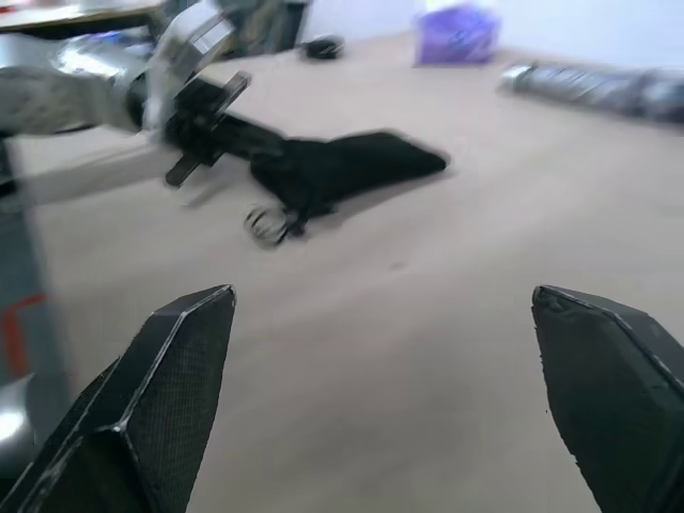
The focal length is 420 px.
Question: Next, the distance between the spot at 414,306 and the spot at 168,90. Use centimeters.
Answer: about 23 cm

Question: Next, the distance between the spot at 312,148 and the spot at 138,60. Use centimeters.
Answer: about 15 cm

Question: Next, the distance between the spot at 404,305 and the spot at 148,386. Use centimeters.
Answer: about 17 cm

